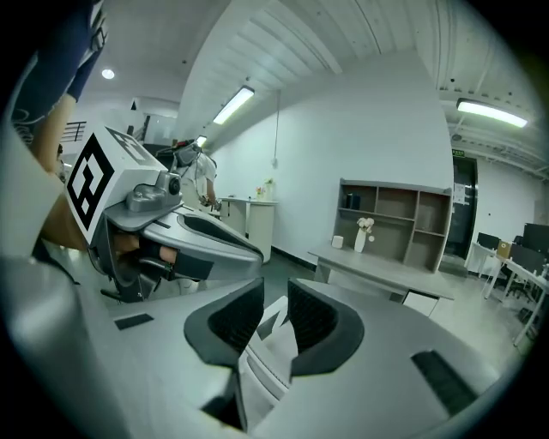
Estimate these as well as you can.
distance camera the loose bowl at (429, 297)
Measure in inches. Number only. No loose bowl in view
From the camera's viewpoint, is the spot at pixel (360, 160) closer in than the desk at (382, 267)? Answer yes or no. No
More than 66 inches between the camera and the spot at pixel (347, 194)? Answer yes or no. No
